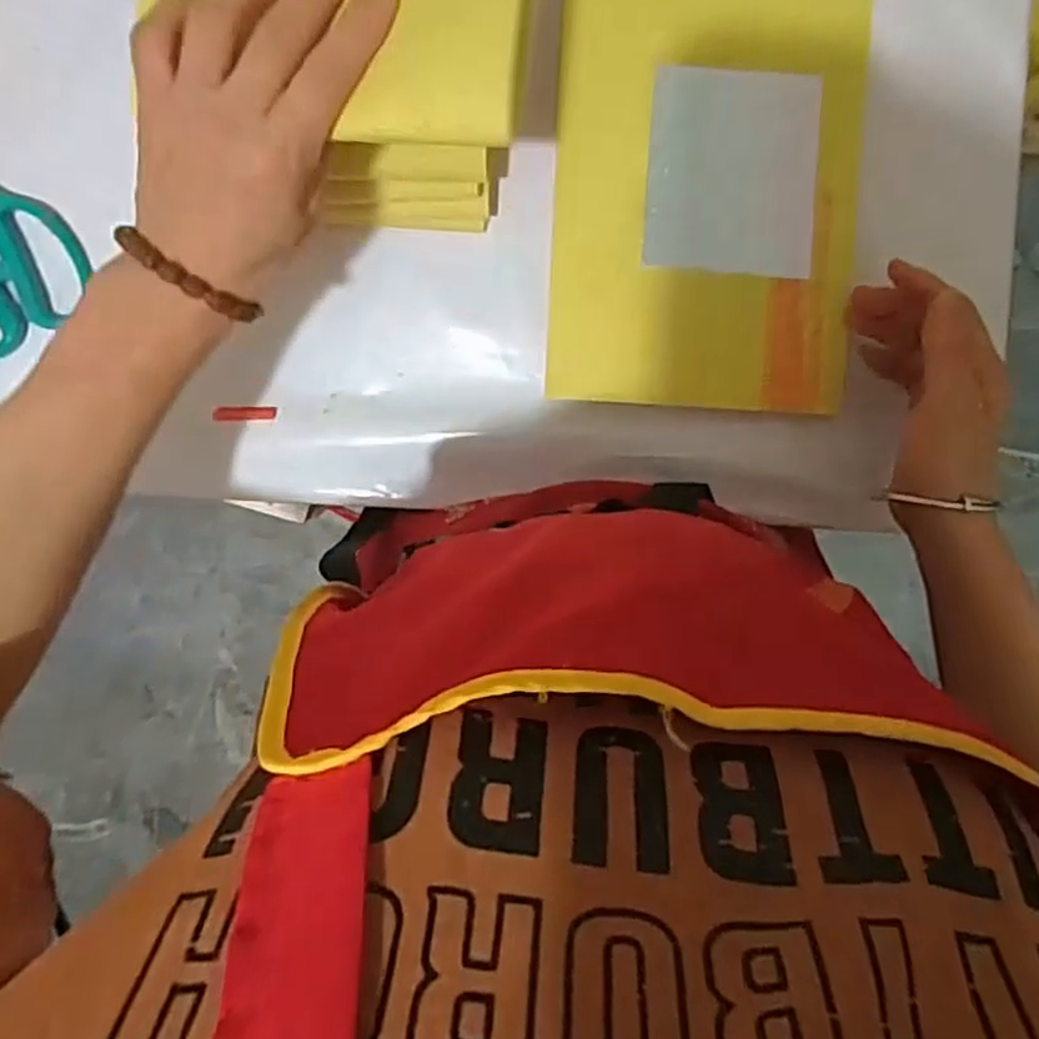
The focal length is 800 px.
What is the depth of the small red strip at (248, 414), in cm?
43.5
